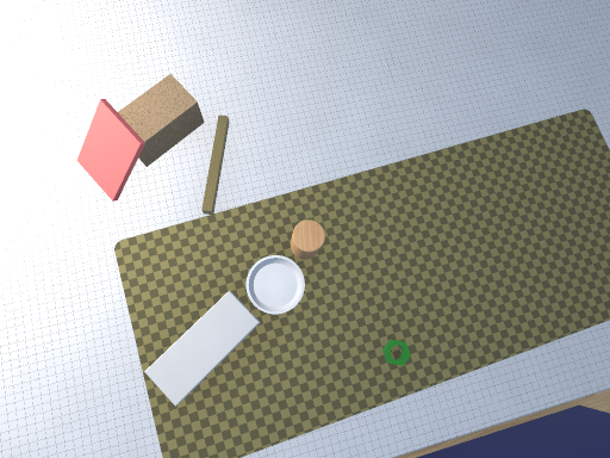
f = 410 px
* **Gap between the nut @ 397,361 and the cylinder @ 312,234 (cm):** 12.8
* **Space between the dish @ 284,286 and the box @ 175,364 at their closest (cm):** 0.8
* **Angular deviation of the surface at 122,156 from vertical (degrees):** 45
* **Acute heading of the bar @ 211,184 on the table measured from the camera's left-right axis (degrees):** 83
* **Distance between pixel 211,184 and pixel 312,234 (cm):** 13.7
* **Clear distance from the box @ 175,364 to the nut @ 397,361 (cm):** 14.1
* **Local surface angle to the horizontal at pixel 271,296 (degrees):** 0
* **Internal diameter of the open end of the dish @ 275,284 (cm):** 6.0
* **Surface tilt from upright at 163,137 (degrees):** 0
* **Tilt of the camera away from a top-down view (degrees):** 14
